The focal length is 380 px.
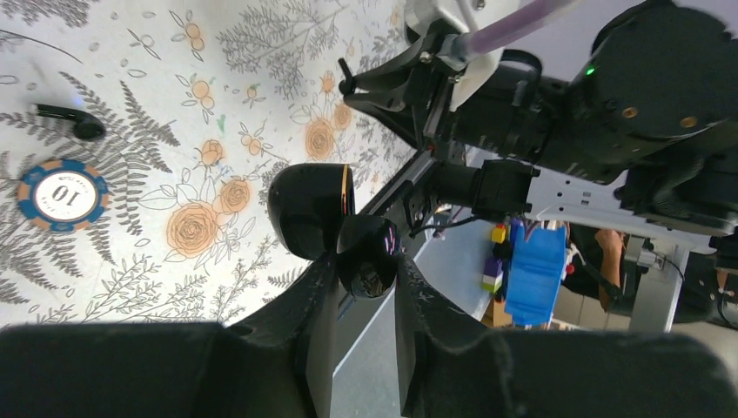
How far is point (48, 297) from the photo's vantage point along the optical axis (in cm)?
20.7

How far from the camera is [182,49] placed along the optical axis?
0.241 m

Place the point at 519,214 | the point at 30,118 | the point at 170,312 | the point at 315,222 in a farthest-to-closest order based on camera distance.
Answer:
the point at 519,214
the point at 170,312
the point at 30,118
the point at 315,222

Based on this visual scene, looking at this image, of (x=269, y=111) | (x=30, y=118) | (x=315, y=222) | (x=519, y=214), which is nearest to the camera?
(x=315, y=222)

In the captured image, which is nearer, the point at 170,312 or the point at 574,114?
the point at 574,114

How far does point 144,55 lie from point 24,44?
55mm

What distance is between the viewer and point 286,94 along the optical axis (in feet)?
1.049

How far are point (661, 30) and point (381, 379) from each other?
54.1cm

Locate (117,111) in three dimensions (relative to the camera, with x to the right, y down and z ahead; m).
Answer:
(-0.149, -0.059, 0.218)

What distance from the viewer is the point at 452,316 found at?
8.4cm

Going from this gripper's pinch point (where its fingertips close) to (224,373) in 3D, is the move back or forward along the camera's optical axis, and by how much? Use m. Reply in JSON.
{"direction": "back", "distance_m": 0.108}

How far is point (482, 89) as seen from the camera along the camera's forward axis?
0.234m

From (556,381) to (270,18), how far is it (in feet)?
1.059

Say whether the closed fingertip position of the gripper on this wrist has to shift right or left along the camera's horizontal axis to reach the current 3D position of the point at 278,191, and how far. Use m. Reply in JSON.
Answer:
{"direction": "left", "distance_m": 0.035}

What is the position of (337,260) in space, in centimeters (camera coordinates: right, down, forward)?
(-1.2, 1.7, 13.6)

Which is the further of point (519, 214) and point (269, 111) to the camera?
point (519, 214)

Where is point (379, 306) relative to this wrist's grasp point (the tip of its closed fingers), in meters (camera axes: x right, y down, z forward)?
(0.014, 0.111, 0.369)

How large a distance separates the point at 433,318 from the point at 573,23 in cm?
73.0

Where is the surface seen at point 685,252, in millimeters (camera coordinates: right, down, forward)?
(760, 97, 894)

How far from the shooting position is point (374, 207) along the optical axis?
46.9 centimetres

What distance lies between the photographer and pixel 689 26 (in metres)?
0.157

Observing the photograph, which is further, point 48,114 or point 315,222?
point 48,114

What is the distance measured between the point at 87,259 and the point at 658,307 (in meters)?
1.157

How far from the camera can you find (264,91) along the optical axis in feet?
0.984

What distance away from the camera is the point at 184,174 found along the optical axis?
0.259 meters

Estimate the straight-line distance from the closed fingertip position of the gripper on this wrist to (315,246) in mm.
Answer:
22

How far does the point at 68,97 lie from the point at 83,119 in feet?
0.046
